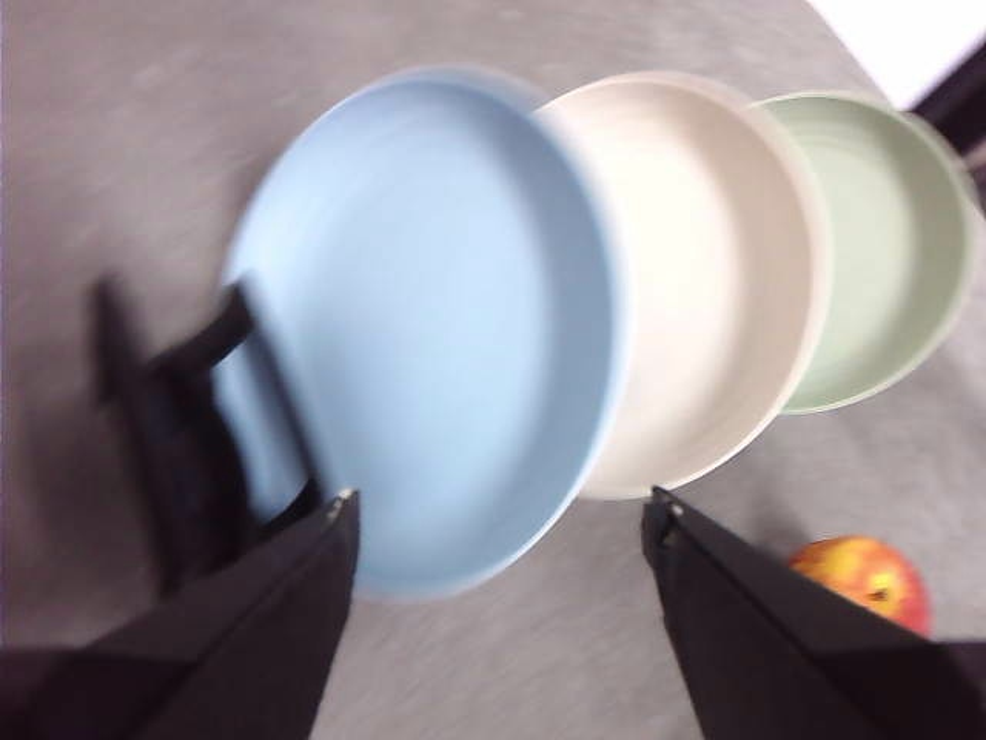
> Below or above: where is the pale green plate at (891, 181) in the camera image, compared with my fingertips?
above
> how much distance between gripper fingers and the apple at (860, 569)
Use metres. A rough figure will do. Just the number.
0.32
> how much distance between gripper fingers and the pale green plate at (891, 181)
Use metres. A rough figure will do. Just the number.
0.41
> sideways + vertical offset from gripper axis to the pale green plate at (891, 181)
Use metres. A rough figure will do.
0.24 right, 0.03 up
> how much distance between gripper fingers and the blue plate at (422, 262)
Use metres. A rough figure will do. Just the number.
0.19
